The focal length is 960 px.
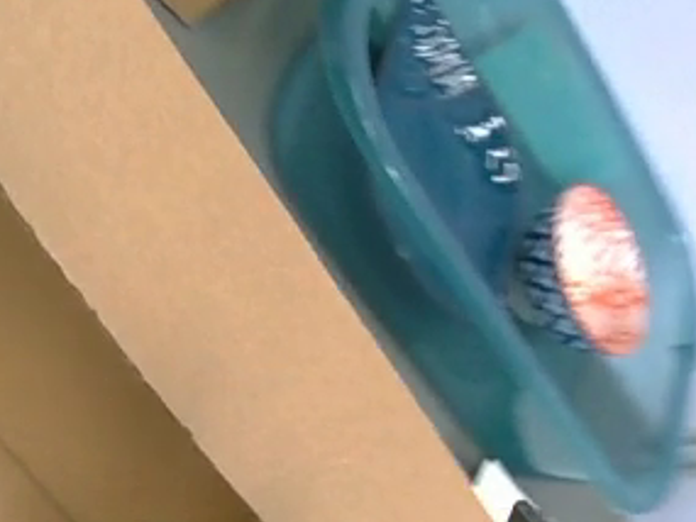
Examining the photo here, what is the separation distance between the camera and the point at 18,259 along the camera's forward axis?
0.28 m

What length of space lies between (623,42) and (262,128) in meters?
0.26

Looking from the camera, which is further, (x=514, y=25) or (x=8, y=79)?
(x=514, y=25)

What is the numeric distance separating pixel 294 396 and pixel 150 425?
0.324ft

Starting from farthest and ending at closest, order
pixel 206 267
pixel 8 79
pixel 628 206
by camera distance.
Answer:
pixel 628 206, pixel 206 267, pixel 8 79

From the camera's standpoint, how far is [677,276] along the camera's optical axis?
707 millimetres

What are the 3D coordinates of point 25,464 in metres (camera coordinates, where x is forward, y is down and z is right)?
(0.354, 0.078, -0.124)

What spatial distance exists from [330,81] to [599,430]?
1.033 feet

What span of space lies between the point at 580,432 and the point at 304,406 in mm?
334

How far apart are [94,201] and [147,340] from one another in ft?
0.10

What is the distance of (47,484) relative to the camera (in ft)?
1.17

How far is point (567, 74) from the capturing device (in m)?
0.66

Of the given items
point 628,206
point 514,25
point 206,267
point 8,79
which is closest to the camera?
point 8,79

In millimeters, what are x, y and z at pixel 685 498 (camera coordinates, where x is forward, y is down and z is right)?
(796, 197, 277)

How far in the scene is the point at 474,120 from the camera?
637mm

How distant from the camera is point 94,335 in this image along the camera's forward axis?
285 mm

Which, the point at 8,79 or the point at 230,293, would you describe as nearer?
the point at 8,79

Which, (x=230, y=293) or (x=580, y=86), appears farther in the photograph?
(x=580, y=86)

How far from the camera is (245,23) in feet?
1.74

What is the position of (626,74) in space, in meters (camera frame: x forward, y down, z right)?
(0.658, -0.118, 0.178)

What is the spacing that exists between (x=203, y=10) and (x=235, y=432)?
12.64 inches

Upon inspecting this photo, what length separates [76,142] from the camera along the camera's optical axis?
0.19m

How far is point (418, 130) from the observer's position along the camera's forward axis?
0.59 m
